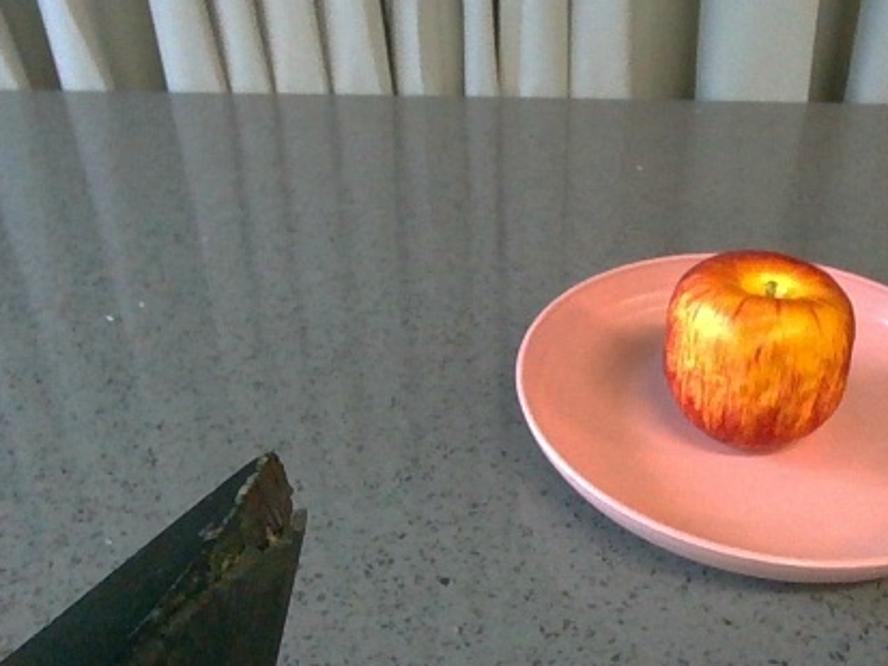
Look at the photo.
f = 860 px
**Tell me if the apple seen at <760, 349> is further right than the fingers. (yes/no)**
yes

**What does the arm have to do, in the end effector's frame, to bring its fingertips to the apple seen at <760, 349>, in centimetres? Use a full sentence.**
The hand-frame displacement from the fingertips to the apple seen at <760, 349> is 6.0 centimetres to the right, 9.7 centimetres down and 16.6 centimetres forward.

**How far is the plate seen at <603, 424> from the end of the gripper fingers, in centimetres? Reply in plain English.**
Straight-line range from the fingertips to the plate seen at <603, 424>: 23.7 centimetres.

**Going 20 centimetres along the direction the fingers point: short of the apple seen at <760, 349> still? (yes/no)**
no

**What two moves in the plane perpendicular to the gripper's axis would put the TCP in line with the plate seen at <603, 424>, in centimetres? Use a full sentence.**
To center the plate seen at <603, 424> on the tool axis, the gripper moves 0.9 centimetres to the right and 14.6 centimetres down.

